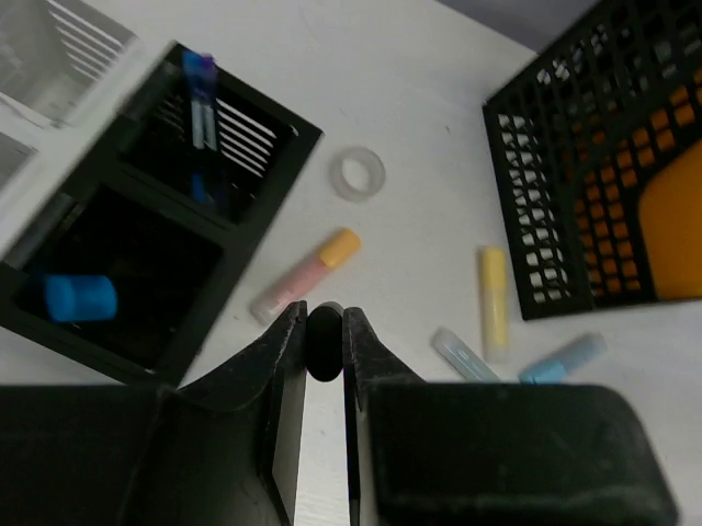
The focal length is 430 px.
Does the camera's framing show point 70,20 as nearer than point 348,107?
Yes

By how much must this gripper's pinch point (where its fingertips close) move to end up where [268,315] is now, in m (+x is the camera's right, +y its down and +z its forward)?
(-0.059, 0.025, 0.222)

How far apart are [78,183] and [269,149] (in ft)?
0.40

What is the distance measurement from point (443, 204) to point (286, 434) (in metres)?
0.40

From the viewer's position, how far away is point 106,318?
253 millimetres

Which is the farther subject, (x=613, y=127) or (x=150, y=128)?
(x=613, y=127)

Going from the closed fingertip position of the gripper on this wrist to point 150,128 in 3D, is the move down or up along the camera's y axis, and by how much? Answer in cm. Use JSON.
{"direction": "up", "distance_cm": 10.1}

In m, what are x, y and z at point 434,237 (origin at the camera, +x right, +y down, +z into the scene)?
(0.096, -0.031, 0.448)

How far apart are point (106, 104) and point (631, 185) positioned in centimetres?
45.5

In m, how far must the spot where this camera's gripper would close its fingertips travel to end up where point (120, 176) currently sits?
0.16

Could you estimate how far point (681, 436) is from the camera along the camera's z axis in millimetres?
497

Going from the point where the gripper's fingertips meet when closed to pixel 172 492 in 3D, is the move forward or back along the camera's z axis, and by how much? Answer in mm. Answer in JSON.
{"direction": "back", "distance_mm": 107}

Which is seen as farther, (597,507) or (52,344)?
(52,344)

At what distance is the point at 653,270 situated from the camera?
44.4 cm

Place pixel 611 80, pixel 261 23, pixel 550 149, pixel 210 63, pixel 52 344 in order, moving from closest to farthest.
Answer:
pixel 52 344 → pixel 210 63 → pixel 611 80 → pixel 550 149 → pixel 261 23

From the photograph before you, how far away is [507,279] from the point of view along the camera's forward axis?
463 millimetres

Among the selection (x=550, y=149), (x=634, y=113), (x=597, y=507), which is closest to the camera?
(x=597, y=507)

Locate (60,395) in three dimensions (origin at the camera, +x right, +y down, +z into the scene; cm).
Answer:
(-2.2, 1.0, 3.4)

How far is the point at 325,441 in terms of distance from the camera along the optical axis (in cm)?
36.6

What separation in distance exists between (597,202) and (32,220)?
1.595 feet

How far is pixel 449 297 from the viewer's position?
437 mm

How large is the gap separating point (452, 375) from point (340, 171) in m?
0.23

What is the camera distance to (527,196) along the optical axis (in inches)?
17.36

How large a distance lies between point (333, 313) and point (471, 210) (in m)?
0.37

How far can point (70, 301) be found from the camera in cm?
23.1

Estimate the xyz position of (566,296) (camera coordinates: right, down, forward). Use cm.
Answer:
(20.9, 2.7, 39.9)

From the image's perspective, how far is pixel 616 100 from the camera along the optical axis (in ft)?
1.14
